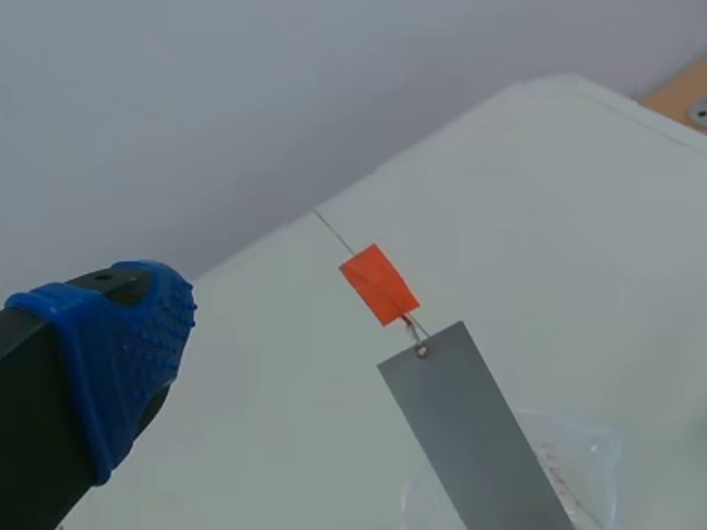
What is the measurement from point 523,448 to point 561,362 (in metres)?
0.13

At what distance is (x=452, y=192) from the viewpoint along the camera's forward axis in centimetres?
60.0

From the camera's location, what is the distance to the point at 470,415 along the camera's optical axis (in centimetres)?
32.2

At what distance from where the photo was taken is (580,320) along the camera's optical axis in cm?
45.8

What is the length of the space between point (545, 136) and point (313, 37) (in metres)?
0.26

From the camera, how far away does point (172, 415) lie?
52.6cm

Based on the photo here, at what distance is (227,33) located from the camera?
0.68 metres

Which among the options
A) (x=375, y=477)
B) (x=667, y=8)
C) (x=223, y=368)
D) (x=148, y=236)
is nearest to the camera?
(x=375, y=477)

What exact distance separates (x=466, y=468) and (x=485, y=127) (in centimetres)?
40.2

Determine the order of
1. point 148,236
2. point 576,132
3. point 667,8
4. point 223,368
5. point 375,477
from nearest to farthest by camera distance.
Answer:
point 375,477, point 223,368, point 576,132, point 148,236, point 667,8

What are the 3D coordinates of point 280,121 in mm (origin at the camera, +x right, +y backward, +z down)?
(-74, -745, -147)

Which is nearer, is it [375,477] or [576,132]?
[375,477]

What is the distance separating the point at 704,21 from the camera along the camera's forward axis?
0.92 m

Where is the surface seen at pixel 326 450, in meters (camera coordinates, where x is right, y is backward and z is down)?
(-0.017, -0.457, 0.118)

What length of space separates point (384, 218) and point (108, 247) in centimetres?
29.5

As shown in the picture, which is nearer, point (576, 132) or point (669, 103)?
point (576, 132)

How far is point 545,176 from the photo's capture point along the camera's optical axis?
573 mm

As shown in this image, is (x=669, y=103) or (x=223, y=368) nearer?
(x=223, y=368)

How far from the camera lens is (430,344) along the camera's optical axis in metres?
0.32

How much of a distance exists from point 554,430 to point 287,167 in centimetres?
50.7

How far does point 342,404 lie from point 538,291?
0.505ft

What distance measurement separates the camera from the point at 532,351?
45.3 cm

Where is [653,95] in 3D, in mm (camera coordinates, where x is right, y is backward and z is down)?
(396, -923, -224)
